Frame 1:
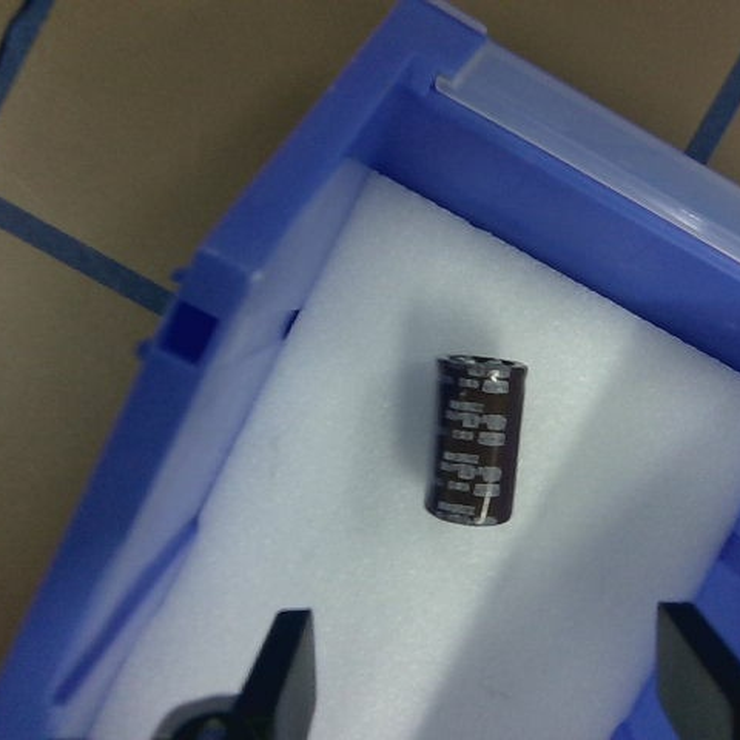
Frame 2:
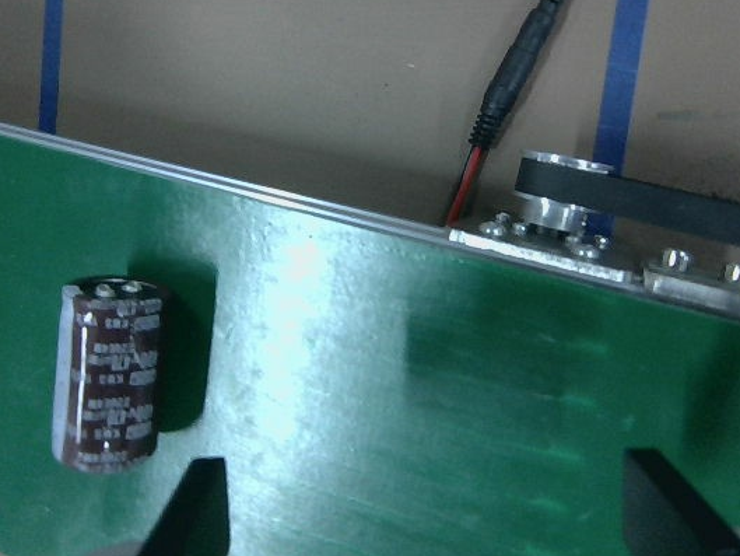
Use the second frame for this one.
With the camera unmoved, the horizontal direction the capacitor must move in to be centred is right.
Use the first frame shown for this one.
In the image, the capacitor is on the right.
